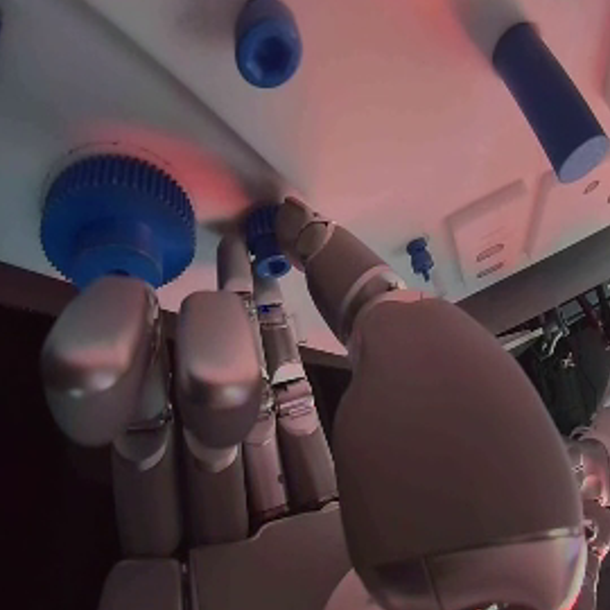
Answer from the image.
**Question:** Determine whether the blue toothed wheel at (116,222) or the short blue peg at (267,39) is closer to the camera.
**Answer:** The short blue peg.

**Question:** Determine whether the blue cylinder at (552,100) or pixel (116,258) is closer to the camera.
**Answer:** The blue cylinder at (552,100).

**Question:** Determine whether pixel (452,147) or pixel (421,82) is closer to the camera.
**Answer:** Pixel (421,82).

**Question:** Determine whether pixel (439,166) or pixel (507,98) is closer to the camera.
**Answer:** Pixel (507,98).

**Question:** Determine whether pixel (545,263) or pixel (166,181) is closer to the camera.
**Answer:** Pixel (166,181).

